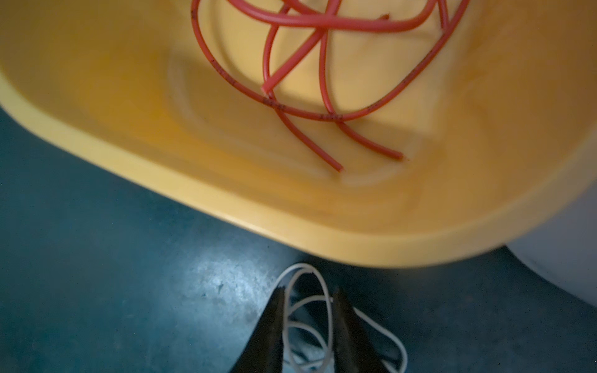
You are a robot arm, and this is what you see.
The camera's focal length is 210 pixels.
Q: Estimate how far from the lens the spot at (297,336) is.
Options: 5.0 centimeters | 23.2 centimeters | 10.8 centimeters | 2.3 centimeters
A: 10.8 centimeters
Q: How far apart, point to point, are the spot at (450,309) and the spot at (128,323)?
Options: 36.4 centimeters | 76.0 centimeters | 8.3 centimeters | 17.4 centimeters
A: 17.4 centimeters
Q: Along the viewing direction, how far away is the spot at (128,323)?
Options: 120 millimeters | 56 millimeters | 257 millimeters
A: 120 millimeters
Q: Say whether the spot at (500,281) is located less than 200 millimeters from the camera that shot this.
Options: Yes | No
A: Yes
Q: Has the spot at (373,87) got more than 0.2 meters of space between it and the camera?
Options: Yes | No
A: No
